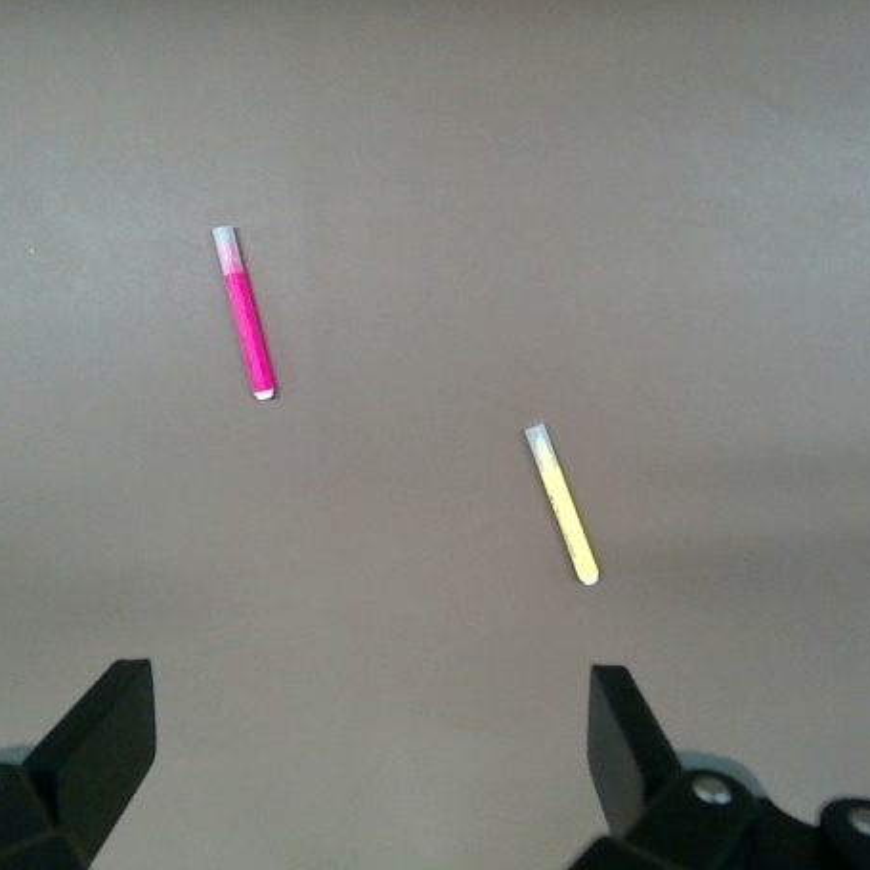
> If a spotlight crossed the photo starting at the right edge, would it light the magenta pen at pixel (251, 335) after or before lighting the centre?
after
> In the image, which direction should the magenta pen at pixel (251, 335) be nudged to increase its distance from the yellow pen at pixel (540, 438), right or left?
left
